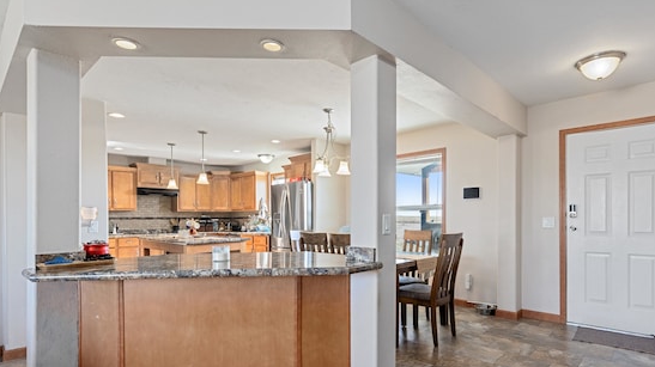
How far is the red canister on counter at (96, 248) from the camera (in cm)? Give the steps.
Edges: (83, 250), (109, 247)
Actual size: about 14.8 cm
Size in the image = sqrt((109 - 83)^2 + (250 - 247)^2) = 26 px
Focal length: about 370 px
Distance = focal length * actual size / size in the image = 370 * 14.8 / 26 = 210.6 cm
